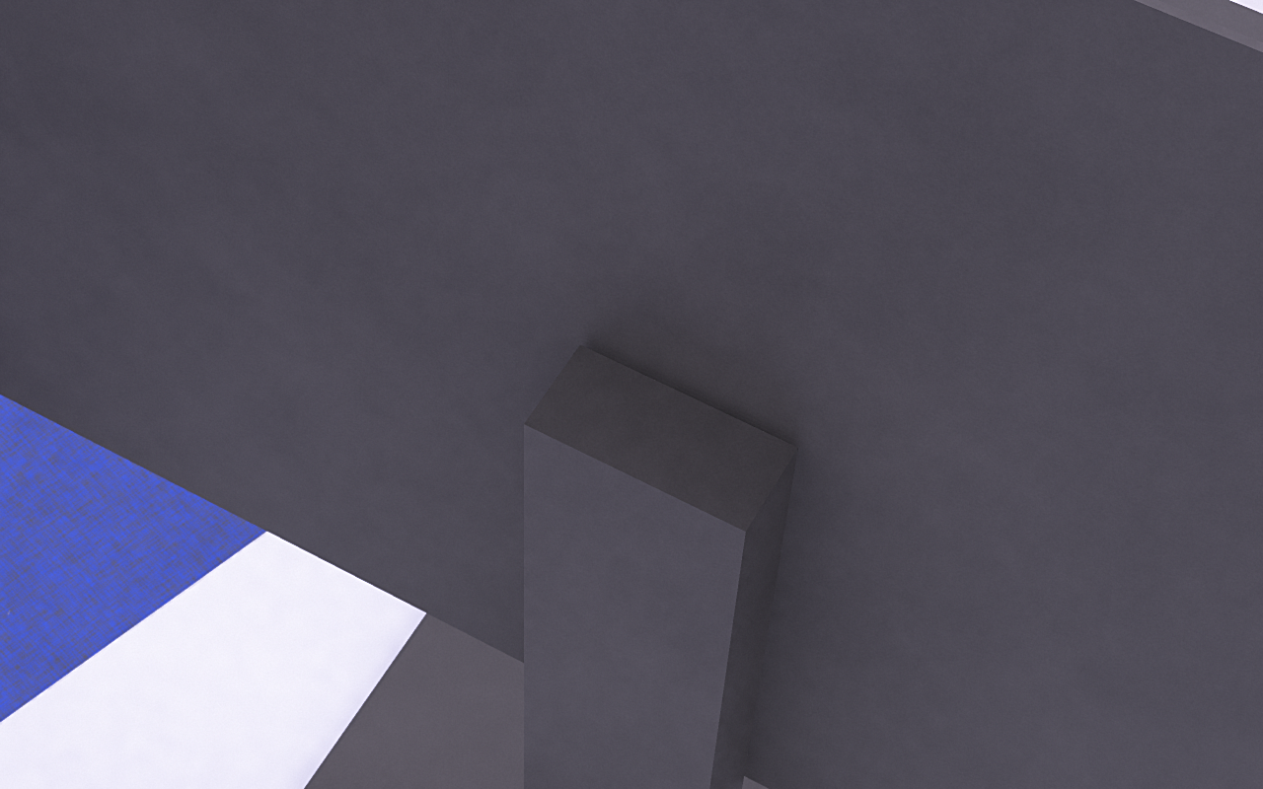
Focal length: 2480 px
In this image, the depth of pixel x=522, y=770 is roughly 31 inches.
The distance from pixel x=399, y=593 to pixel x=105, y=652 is 6 inches.
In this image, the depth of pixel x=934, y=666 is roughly 23 inches.
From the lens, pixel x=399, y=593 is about 28 inches away.
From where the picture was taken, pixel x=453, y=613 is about 27 inches away.
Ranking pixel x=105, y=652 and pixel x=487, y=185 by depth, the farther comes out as pixel x=105, y=652.
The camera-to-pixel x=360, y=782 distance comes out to 31 inches.
